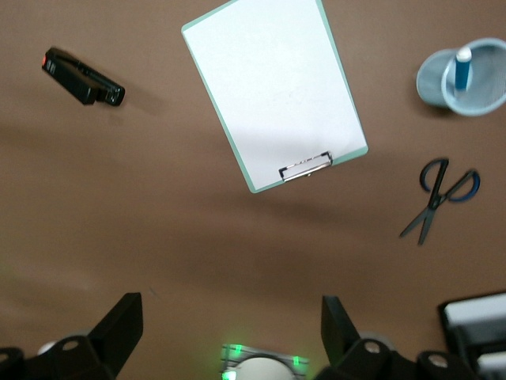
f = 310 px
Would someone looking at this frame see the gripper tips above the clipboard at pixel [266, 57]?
No.

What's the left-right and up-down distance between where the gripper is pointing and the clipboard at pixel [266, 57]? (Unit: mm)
That's 33 millimetres right and 239 millimetres up.

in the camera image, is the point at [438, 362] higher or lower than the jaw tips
The point at [438, 362] is lower in the camera image.

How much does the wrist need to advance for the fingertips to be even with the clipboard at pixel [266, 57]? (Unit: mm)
367 millimetres along the approach axis.

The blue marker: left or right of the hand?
From what I can see, right.

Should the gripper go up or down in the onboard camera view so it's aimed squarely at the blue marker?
I'd say up.

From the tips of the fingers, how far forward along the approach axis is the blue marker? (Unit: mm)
Something like 225 millimetres.

